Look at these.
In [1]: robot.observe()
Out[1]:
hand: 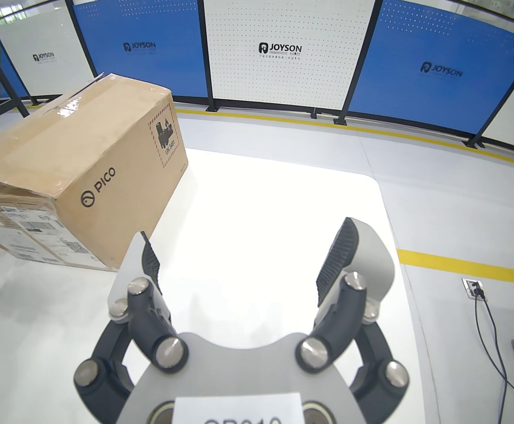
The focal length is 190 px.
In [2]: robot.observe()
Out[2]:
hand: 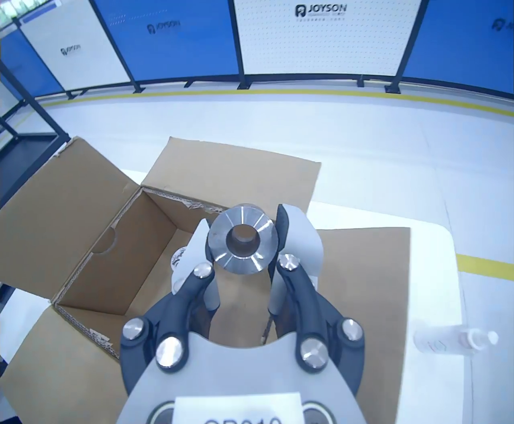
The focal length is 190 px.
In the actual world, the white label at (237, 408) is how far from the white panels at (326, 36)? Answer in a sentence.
As the crow flies, the white label at (237, 408) to the white panels at (326, 36) is 7.6 feet.
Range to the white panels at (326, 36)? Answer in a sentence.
The image puts the white panels at (326, 36) at a depth of 5.2 feet.
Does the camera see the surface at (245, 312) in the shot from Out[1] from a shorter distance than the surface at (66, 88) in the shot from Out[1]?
yep
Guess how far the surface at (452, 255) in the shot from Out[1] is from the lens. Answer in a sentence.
The distance between the lens and the surface at (452, 255) in the shot from Out[1] is 3.6 feet.
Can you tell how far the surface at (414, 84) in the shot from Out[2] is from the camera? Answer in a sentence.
The range from the camera to the surface at (414, 84) in the shot from Out[2] is 5.8 feet.
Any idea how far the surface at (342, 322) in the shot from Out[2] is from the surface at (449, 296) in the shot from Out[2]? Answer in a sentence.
From the surface at (342, 322) in the shot from Out[2] to the surface at (449, 296) in the shot from Out[2] it is 1.4 feet.
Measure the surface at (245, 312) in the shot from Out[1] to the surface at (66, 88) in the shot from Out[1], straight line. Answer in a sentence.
From the surface at (245, 312) in the shot from Out[1] to the surface at (66, 88) in the shot from Out[1] it is 12.3 feet.
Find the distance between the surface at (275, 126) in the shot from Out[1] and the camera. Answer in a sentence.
The distance from the camera to the surface at (275, 126) in the shot from Out[1] is 6.7 feet.
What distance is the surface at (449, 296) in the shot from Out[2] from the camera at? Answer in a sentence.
Seen from the camera, the surface at (449, 296) in the shot from Out[2] lies at a depth of 1.1 feet.
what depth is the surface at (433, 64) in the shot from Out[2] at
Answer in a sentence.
The z-distance from the camera to the surface at (433, 64) in the shot from Out[2] is 5.0 feet.
